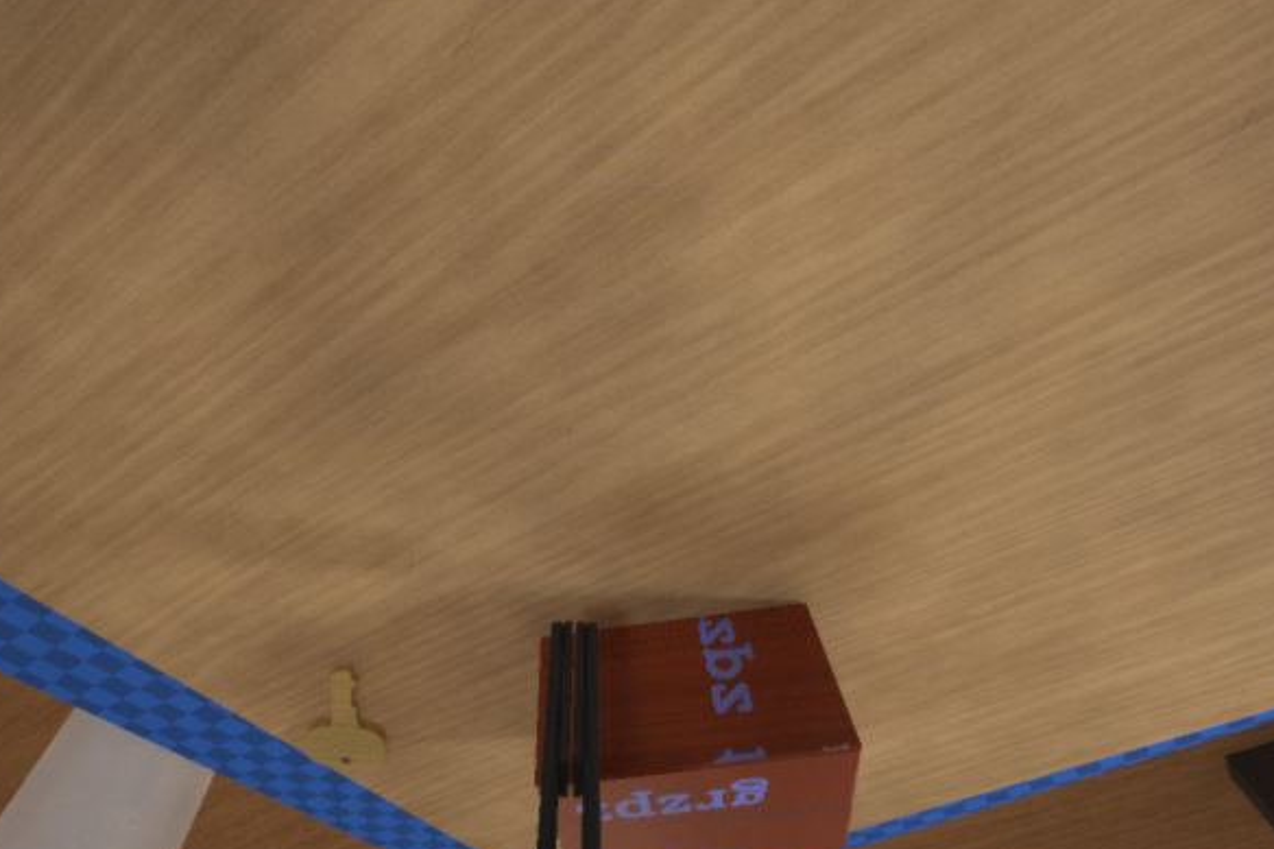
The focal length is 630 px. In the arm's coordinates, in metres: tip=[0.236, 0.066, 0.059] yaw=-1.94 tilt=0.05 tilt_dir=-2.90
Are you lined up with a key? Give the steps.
Key: at (345, 730)
Where the gripper would land: (573, 564)
Offset right in the image ≈ -0.072 m
Offset up in the image ≈ -0.072 m
Image right, in the arm's axes = (cos(yaw), sin(yaw)) = (cos(-1.94), sin(-1.94)) = (-0.361, -0.933)
Image up, in the arm's axes = (-sin(yaw), cos(yaw)) = (0.933, -0.361)
Move = offset right · image right + offset up · image up = -0.072 · (-0.361, -0.933) + (-0.072) · (0.933, -0.361) = (-0.041, 0.093) m
New position = tip + move = (0.236, 0.066) + (-0.041, 0.093) = (0.195, 0.159) m
Length of the move = √((-0.041)² + 0.093²) = 0.102 m
Lined up (within 0.02 m)? 0.102 ≥ 0.02, so no
